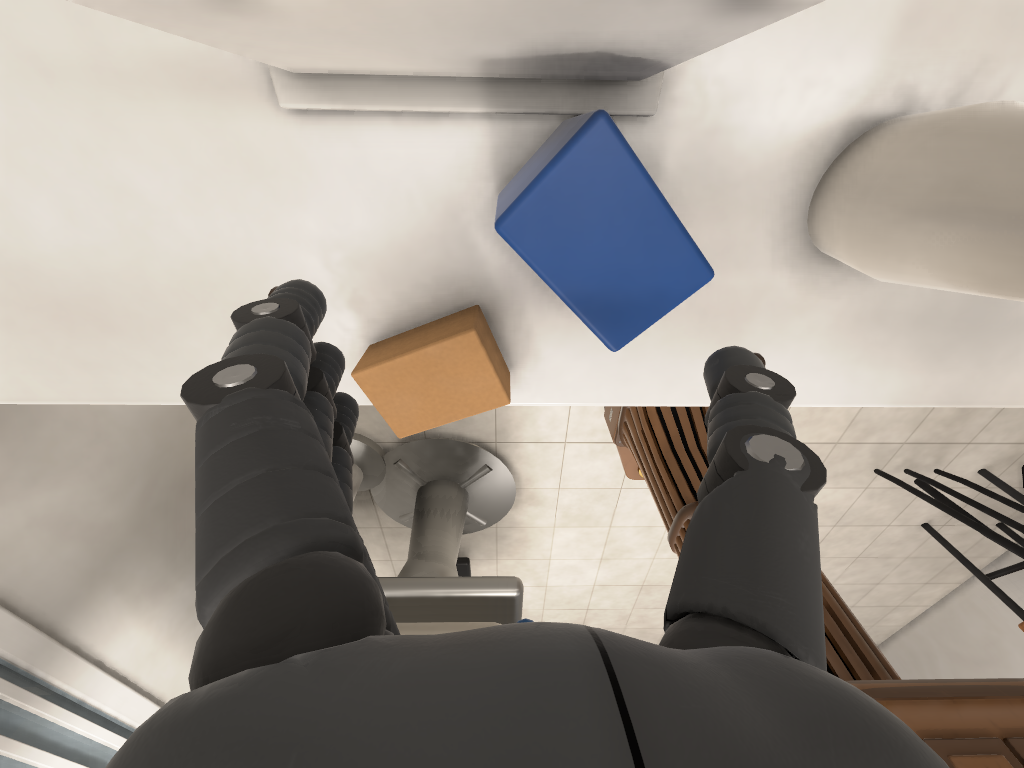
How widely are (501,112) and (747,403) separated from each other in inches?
10.94

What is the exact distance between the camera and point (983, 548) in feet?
7.274

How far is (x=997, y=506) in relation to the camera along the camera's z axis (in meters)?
1.987

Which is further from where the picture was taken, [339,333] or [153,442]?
[153,442]

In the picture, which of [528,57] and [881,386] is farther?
[881,386]

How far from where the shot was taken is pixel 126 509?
120.9 cm

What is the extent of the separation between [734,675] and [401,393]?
0.344 m

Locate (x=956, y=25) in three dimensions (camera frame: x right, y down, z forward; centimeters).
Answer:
(31.5, -25.4, 25.7)

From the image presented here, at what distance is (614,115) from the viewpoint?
0.275 meters

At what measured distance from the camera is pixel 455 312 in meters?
0.372

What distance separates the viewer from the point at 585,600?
8.206ft

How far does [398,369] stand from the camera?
33.9 centimetres

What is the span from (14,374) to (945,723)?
3.760 feet

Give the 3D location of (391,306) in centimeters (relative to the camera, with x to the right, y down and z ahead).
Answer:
(-12.2, -7.9, 36.8)

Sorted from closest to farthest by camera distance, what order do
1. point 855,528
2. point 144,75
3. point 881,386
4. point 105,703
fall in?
point 144,75 → point 881,386 → point 105,703 → point 855,528

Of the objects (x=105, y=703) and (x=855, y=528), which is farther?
(x=855, y=528)

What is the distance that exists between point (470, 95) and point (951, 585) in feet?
13.303

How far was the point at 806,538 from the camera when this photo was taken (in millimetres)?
69

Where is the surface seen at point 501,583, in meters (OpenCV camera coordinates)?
(-0.031, 0.598, 1.087)

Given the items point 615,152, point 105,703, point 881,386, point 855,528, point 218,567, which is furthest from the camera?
point 855,528

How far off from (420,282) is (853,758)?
36.9 cm

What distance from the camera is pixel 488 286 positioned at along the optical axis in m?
0.358

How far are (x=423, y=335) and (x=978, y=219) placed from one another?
387 mm
